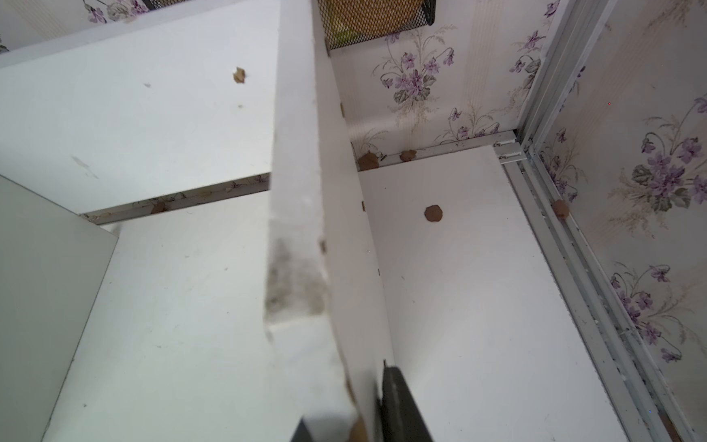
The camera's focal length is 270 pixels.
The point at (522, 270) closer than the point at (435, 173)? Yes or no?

yes

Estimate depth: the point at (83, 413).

15.0 centimetres

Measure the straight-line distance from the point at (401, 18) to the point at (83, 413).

38.3 centimetres

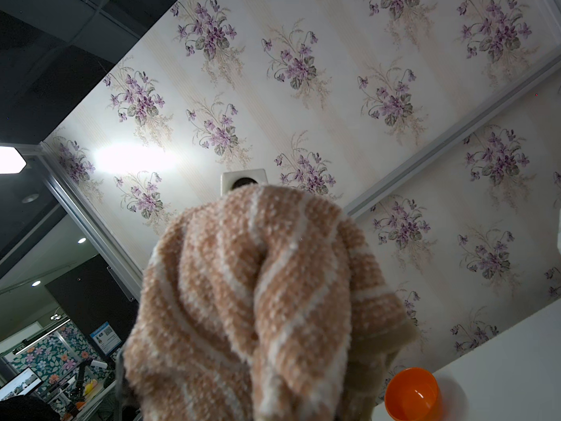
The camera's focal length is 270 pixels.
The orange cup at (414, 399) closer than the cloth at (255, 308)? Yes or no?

no

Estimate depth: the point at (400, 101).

55.1 centimetres

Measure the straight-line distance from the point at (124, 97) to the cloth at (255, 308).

73.5 centimetres

